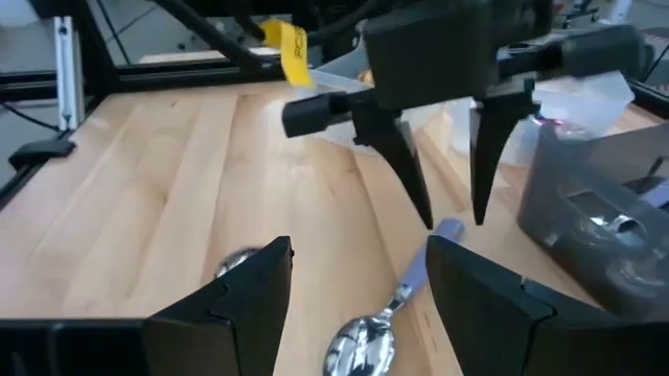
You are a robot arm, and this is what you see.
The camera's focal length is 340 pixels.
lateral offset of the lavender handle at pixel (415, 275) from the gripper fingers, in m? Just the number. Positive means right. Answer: 0.047
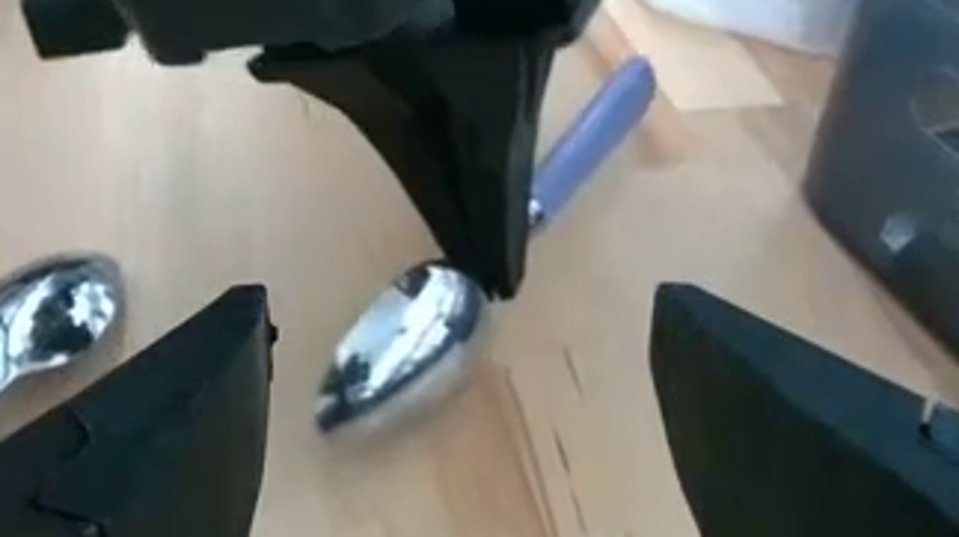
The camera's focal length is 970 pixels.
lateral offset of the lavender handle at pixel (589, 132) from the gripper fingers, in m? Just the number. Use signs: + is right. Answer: 0.050
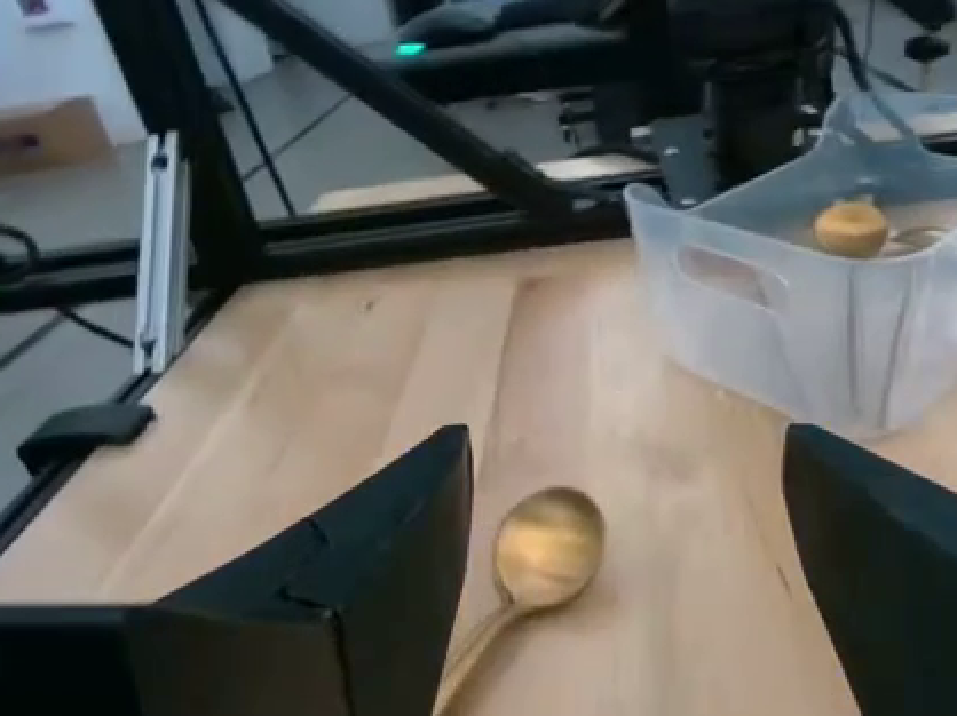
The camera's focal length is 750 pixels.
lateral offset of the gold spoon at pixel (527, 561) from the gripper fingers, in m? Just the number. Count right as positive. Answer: -0.024
